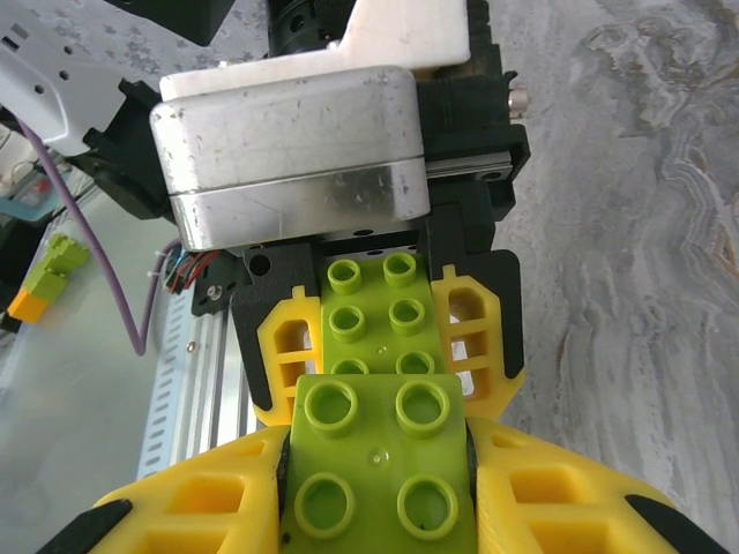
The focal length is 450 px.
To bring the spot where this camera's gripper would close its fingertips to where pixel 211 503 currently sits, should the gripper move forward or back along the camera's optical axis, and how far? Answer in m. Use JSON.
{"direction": "back", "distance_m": 0.021}

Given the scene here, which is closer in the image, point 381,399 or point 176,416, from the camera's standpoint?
point 381,399

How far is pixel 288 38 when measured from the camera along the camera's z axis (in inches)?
5.94

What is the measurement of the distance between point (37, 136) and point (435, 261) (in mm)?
332

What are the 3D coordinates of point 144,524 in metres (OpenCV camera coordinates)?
(-0.029, 0.032, 0.058)

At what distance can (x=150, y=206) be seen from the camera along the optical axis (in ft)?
1.21

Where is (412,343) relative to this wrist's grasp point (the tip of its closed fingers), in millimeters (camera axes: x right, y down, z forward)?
(10, -19, 22)

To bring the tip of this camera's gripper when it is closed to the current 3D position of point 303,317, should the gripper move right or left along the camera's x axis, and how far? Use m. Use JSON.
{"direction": "left", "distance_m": 0.020}

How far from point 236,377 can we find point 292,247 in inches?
9.51

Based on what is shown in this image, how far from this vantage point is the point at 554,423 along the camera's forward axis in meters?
0.20

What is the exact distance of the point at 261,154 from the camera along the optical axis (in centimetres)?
6.7

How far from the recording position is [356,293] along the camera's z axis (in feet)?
0.42

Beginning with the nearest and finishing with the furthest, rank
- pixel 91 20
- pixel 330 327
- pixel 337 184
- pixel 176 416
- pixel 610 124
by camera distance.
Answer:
pixel 337 184 → pixel 330 327 → pixel 610 124 → pixel 176 416 → pixel 91 20

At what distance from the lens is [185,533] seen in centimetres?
5.8

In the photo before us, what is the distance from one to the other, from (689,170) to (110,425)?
0.48 meters

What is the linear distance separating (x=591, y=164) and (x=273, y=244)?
0.20 metres

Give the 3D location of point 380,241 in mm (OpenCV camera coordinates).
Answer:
(3, -11, 135)

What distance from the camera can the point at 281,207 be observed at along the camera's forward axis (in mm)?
70

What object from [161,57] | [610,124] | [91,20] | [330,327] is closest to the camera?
[330,327]

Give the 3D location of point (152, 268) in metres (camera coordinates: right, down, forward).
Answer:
(-0.245, -0.010, 0.504)

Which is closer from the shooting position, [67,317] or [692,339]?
[692,339]

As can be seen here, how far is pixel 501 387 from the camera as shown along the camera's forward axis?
0.13 m

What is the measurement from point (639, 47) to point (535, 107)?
0.07m

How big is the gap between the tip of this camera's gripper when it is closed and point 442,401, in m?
0.02

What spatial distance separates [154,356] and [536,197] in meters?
0.36

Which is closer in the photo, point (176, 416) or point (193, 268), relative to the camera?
point (176, 416)

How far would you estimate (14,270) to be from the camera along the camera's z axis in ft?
9.48
